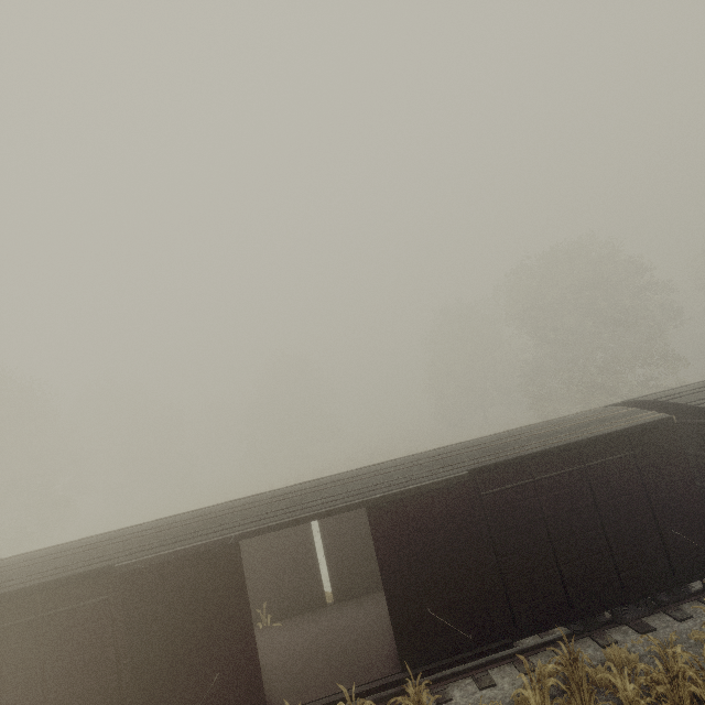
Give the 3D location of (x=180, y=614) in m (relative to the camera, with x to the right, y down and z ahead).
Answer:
(-3.46, 5.26, 7.08)

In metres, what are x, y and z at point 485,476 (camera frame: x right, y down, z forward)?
(3.05, 2.85, 8.10)

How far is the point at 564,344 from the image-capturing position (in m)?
32.0

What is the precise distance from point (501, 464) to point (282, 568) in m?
7.12

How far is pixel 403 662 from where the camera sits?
7.30m

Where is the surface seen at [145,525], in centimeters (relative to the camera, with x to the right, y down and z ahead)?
(-516, 434, 881)

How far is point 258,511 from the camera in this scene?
26.7 feet

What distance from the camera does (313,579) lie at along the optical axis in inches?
413

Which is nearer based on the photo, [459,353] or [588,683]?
[588,683]

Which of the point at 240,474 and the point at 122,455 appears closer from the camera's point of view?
the point at 122,455

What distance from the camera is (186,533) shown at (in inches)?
304

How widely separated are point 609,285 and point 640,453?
28.9 metres

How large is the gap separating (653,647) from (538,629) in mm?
2207

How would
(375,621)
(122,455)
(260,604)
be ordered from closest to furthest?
(375,621) → (260,604) → (122,455)

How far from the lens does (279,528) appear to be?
7379 millimetres

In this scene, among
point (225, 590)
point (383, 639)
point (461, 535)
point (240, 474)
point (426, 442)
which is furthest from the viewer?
point (240, 474)

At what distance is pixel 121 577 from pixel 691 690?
429 inches

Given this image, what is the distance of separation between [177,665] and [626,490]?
10.4m

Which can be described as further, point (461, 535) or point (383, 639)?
point (383, 639)

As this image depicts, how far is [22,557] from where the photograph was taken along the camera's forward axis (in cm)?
843
